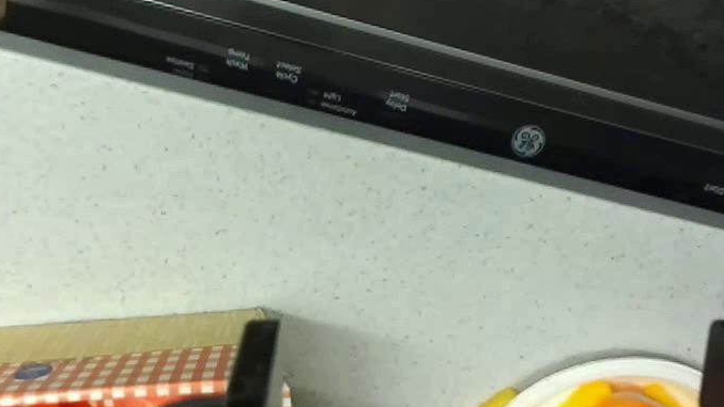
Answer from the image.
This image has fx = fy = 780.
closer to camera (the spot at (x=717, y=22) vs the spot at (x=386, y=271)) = spot at (x=386, y=271)
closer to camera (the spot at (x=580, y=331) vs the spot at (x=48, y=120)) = spot at (x=48, y=120)
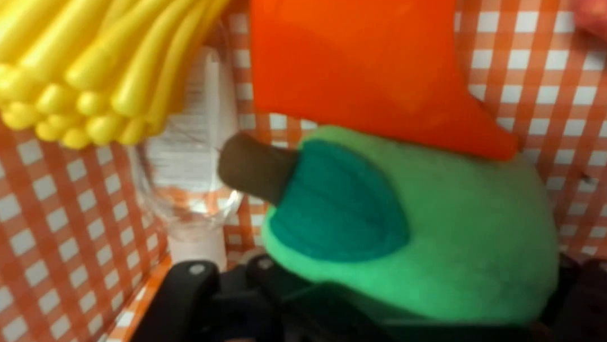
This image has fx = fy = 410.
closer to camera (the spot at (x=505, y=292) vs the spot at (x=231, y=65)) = spot at (x=505, y=292)
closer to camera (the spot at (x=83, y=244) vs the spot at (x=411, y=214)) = spot at (x=411, y=214)
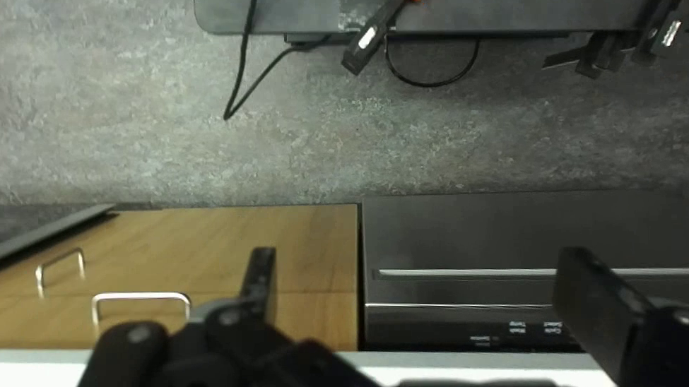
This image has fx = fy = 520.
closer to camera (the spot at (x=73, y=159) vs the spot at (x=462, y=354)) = spot at (x=462, y=354)
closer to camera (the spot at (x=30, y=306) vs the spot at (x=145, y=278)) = spot at (x=30, y=306)
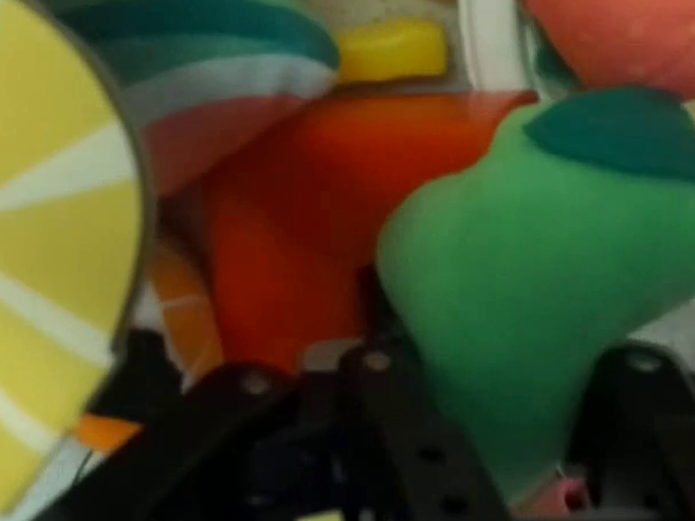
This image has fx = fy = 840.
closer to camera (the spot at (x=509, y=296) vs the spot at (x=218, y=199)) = spot at (x=509, y=296)
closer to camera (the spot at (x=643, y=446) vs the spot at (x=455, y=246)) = spot at (x=643, y=446)
